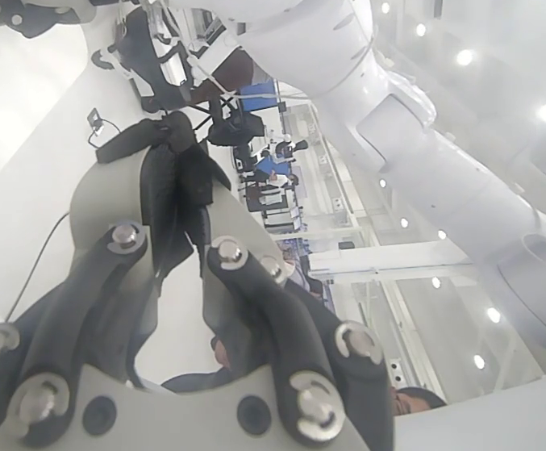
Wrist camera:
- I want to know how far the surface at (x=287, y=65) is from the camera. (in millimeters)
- 321 millimeters, roughly.
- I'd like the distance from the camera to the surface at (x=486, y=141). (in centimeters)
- Approximately 524.4 centimeters.
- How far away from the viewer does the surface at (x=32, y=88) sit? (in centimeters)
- The camera is 32.7 centimeters from the surface at (x=32, y=88).
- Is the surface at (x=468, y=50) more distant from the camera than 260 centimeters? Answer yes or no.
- Yes
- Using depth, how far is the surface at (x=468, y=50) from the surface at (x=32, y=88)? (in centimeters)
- They're about 589.2 centimeters apart.
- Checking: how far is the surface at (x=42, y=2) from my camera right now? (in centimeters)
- The surface at (x=42, y=2) sits about 21.1 centimeters away.
